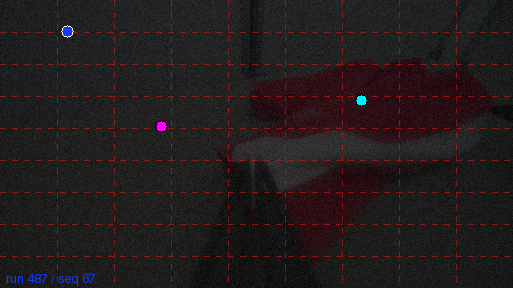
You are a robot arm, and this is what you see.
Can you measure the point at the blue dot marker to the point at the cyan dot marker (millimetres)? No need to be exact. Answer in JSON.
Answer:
{"value_mm": 533}
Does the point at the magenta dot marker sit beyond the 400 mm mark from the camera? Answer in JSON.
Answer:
{"value": false}
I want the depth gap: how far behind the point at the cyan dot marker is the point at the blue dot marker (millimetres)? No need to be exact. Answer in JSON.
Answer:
{"value_mm": 164}
